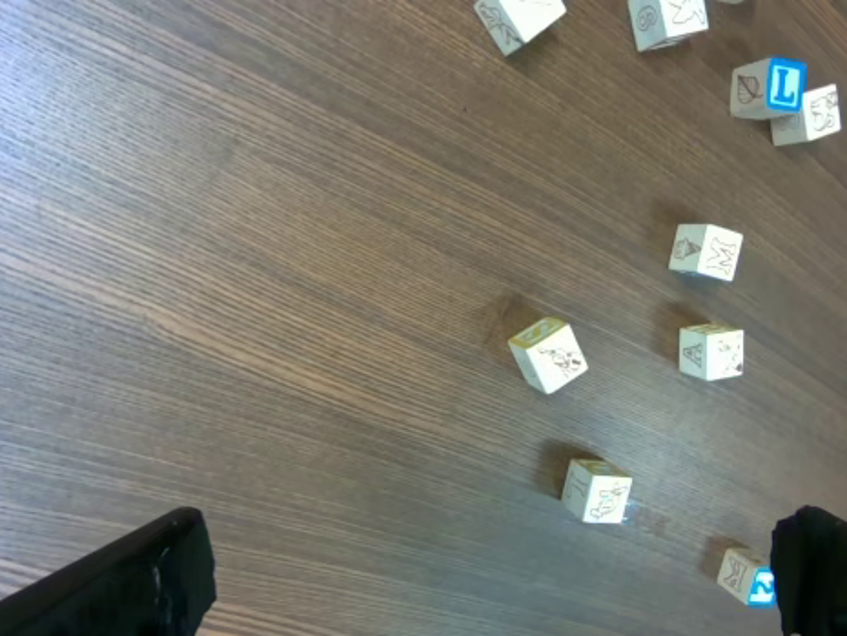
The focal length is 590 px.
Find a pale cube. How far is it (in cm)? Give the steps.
Position in the image: (596, 491)
Opposite edges: (565, 485), (627, 499)
Size in the image = √((627 - 565)² + (499 - 485)²) = 64 px
True size ≈ 3.9 cm
Depth = focal length × true size / size in the image = 590 × 3.9 / 64 = 36.0 cm
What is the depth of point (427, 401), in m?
0.338
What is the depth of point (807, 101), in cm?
37.2
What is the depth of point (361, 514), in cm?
33.3
